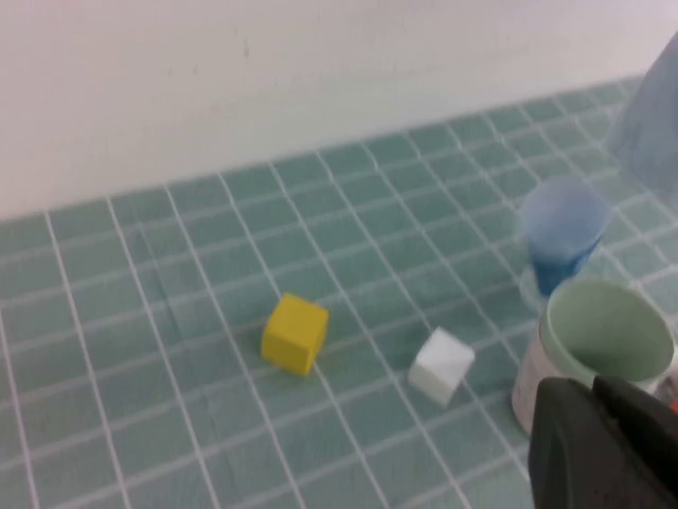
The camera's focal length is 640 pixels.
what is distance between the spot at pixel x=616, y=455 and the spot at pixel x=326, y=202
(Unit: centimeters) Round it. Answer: 51 cm
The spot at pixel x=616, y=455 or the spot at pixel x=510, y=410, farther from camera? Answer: the spot at pixel x=510, y=410
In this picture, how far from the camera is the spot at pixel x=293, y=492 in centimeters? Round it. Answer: 41 cm
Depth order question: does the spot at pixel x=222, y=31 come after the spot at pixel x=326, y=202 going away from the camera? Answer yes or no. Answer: no
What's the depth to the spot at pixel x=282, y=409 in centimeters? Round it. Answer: 44 cm
